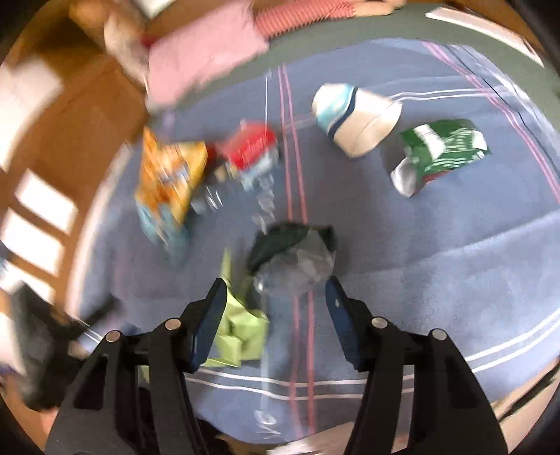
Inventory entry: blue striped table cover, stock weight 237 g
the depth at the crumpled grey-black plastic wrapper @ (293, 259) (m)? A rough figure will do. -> About 0.14 meters.
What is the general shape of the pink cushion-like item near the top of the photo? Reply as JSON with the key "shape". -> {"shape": "rectangular"}
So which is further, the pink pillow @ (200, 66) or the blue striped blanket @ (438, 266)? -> The pink pillow.
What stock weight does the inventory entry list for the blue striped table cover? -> 237 g
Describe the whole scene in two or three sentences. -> Several crumpled, colorful wrappers or scraps lie scattered on a blue cloth with red and white stripes. Black gripper fingers reach in from the bottom of the view. Around the cloth are a pink cushion-like item and a blurry wooden slatted piece of furniture.
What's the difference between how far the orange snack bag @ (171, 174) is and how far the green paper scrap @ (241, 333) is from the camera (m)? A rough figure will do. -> by 0.07 meters
